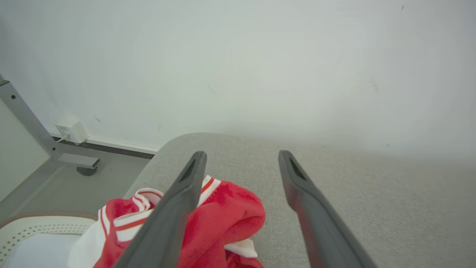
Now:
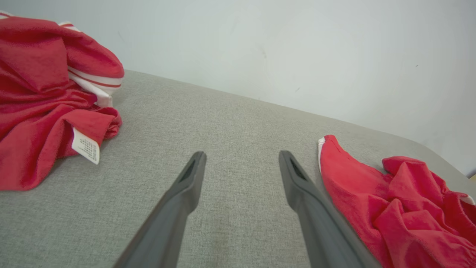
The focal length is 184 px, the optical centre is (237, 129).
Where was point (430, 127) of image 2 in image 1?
out of view
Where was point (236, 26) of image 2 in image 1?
[349, 68]
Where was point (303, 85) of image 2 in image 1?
[438, 126]
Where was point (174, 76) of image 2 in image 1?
[268, 125]
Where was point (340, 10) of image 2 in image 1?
out of view
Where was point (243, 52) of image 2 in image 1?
[356, 95]
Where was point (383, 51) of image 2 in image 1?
out of view
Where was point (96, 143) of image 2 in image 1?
out of view
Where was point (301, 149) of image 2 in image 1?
out of view
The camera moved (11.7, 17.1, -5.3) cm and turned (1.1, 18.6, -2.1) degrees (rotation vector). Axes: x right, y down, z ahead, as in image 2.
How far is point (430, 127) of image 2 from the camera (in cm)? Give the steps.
In image 1: out of view, so can't triangulate
Depth by eye ≈ 76.4 cm
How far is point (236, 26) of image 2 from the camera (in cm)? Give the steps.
In image 1: (349, 68)
Lens distortion: small
With the camera's turn undone = (349, 68) rotated by (-1.1, -18.6, 2.1) degrees = (280, 82)
Shift in y = 82 - 26 = 56 px
Pixels from centre = 82 - 129 = -47 px
Depth = (focal length * move down - pixels from centre * move ahead) / shift = (184 * 17.1 - (-47) * (-5.3)) / 56 = (3146.4 - 249.1) / 56 = 2897.3 / 56 = 51.7 cm
